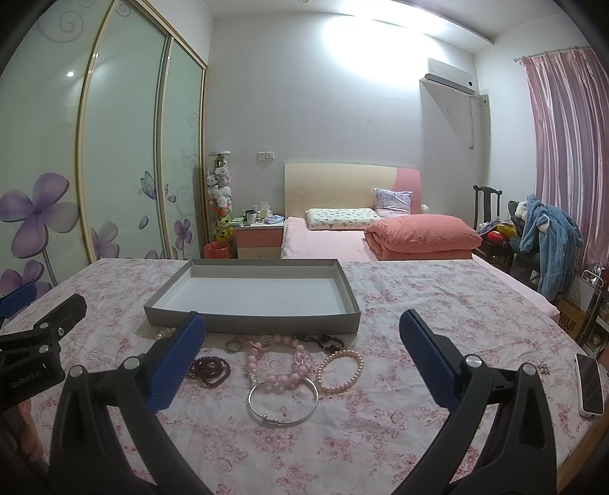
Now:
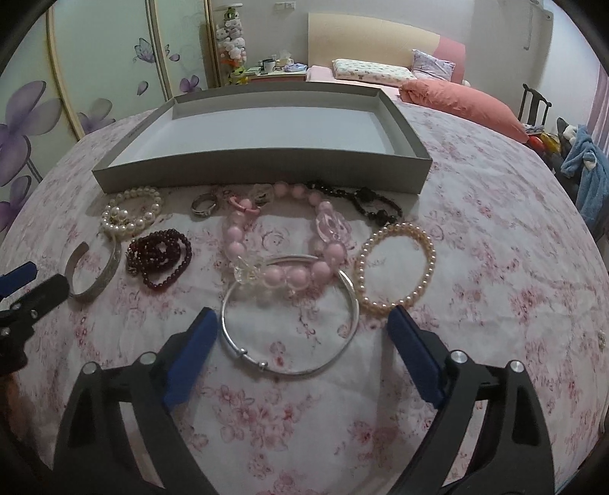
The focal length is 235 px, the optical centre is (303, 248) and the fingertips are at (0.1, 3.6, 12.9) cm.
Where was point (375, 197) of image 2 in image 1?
[330, 338]
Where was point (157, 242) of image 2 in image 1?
[208, 362]
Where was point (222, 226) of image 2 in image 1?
[245, 356]
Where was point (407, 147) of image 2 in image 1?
[351, 306]
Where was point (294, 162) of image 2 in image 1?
[283, 324]
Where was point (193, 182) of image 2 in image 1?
[223, 331]
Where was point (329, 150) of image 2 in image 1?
[303, 317]
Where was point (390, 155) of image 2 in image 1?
[337, 314]
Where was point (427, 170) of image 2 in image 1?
[359, 319]
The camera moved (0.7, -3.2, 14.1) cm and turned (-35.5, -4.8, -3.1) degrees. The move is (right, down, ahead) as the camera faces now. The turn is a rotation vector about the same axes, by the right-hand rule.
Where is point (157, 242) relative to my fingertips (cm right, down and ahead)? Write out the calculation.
Match in image 1: (208, 362)
Lens distortion: large, but it has little effect on this depth
With the camera's turn undone = (208, 362) rotated by (35.5, 4.8, 3.1) degrees = (236, 203)
Parallax in x = 236 − 157 = 79 px
Pixels from centre = 236 − 303 = -67 px
Depth = (focal length × move right − pixels from centre × move ahead) ÷ parallax = (235 × 0.7 − (-67) × 14.1) ÷ 79 = (164.5 − (-944.7)) ÷ 79 = 1109.2 ÷ 79 = 14.0 cm
Right of the camera ≈ -10.1 cm
Down from the camera ≈ -0.4 cm
Offset = (right, down, depth) − fingertips = (-10.1, -0.4, 14.0) − (0.1, 3.6, 12.9) = (-10.2, -4.0, 1.1) cm
Would closing now pinch that exact spot? no
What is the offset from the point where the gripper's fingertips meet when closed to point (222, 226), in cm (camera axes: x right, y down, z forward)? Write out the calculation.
Match in image 1: (245, 356)
Lens distortion: too large to triangulate
Depth ≈ 15.3 cm
Right of the camera ≈ -5.5 cm
Down from the camera ≈ -1.5 cm
Offset = (right, down, depth) − fingertips = (-5.5, -1.5, 15.3) − (0.1, 3.6, 12.9) = (-5.6, -5.1, 2.4) cm
Would closing now pinch that exact spot? no
